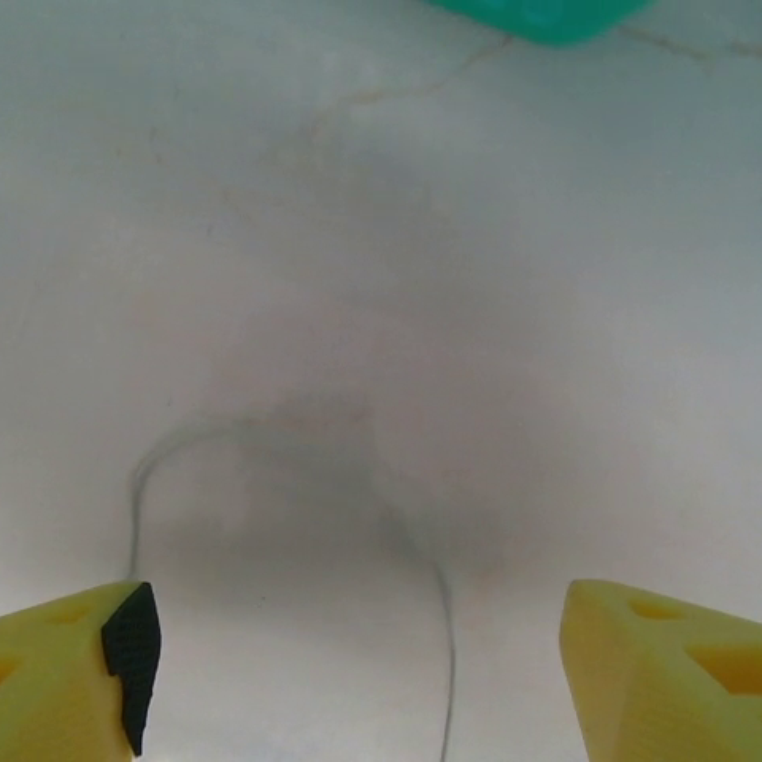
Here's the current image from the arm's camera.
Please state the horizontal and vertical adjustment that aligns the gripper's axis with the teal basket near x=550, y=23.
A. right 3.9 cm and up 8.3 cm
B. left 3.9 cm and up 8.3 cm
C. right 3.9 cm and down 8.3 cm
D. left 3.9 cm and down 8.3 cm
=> A
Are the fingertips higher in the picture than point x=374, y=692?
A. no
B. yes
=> B
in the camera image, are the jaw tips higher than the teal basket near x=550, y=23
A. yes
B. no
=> B
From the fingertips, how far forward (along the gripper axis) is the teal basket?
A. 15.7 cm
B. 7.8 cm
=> B
